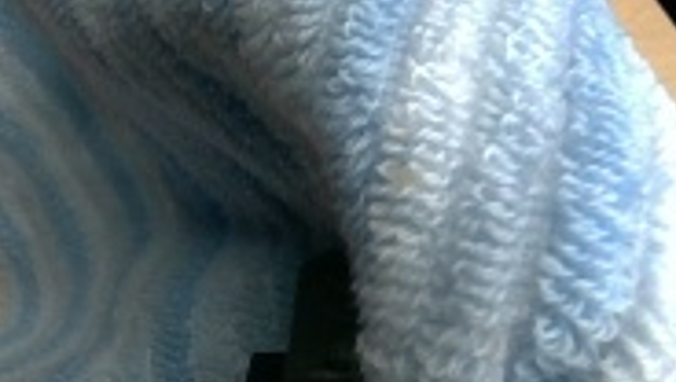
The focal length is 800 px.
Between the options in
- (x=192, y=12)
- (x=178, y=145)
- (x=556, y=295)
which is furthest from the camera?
(x=178, y=145)

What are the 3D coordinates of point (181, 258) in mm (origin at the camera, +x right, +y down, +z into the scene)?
(-24, 10, 122)

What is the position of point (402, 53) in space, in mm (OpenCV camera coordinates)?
(6, -12, 74)

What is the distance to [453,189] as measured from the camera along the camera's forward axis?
0.228 ft

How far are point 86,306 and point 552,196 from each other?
87 millimetres

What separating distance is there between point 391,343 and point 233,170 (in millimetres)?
46

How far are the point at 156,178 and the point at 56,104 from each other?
17 mm

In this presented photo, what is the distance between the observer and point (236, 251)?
11.8cm

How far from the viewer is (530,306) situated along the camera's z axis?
0.217 feet

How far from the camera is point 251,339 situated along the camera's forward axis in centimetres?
10.4

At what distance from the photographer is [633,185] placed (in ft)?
0.222

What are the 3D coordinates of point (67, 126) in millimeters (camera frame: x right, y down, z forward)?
(-38, -9, 117)

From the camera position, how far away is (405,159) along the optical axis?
0.071 meters

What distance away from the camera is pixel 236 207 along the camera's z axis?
11.6cm

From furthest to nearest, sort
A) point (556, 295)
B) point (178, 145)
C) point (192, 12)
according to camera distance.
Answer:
point (178, 145), point (192, 12), point (556, 295)

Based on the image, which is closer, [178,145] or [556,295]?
[556,295]

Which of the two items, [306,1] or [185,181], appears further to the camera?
[185,181]

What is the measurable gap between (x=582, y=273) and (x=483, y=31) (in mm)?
25

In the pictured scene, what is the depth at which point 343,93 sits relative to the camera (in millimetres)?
74

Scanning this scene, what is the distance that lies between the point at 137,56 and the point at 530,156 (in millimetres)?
49

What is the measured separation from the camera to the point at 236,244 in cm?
11.9
